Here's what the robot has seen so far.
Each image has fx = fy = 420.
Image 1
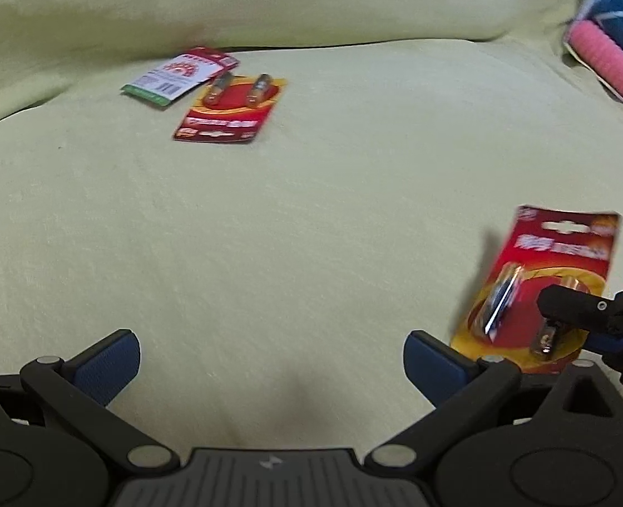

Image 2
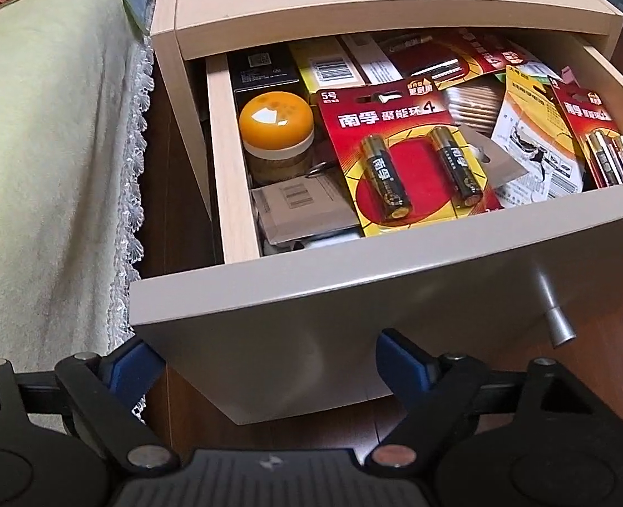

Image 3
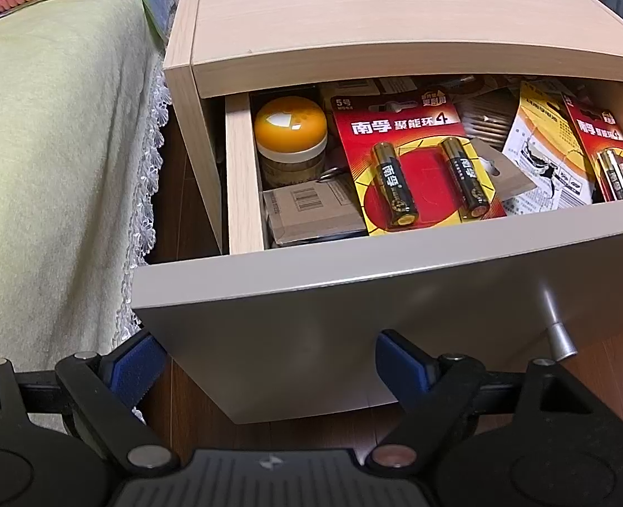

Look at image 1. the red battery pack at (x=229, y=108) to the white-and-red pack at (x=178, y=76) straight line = 80 mm
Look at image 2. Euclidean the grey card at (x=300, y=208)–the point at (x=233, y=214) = 38 mm
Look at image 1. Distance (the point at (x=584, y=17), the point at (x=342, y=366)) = 908 mm
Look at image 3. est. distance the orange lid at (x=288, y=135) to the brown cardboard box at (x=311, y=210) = 44 mm
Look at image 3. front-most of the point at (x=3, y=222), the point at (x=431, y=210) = the point at (x=431, y=210)
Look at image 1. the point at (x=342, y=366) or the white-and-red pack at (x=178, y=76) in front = the point at (x=342, y=366)
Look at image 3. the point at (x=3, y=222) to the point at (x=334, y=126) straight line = 253 mm
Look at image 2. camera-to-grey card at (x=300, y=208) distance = 214 mm
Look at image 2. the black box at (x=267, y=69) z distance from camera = 246 mm
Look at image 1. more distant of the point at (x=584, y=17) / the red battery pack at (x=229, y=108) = the point at (x=584, y=17)
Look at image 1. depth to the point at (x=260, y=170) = 312 mm
